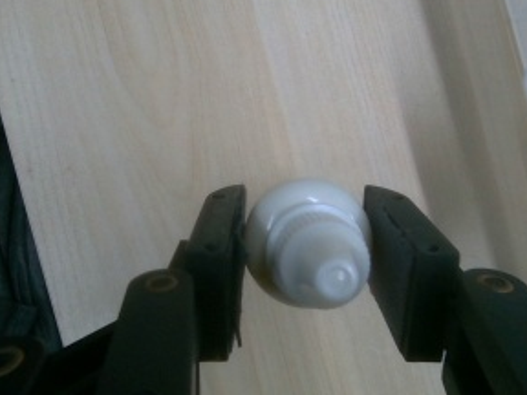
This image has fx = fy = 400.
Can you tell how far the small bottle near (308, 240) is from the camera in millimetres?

Estimated at 80 mm.

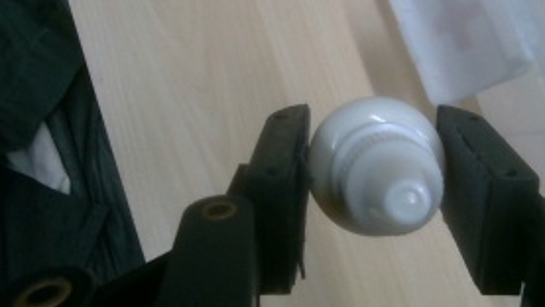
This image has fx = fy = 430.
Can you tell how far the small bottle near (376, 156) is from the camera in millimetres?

Estimated at 80 mm.

